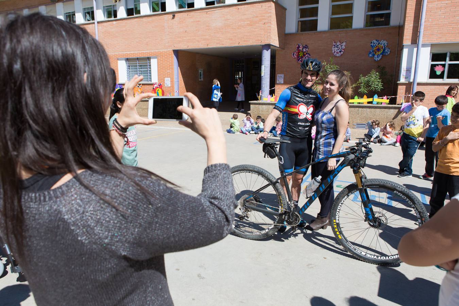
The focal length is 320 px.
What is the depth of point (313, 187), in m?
3.475
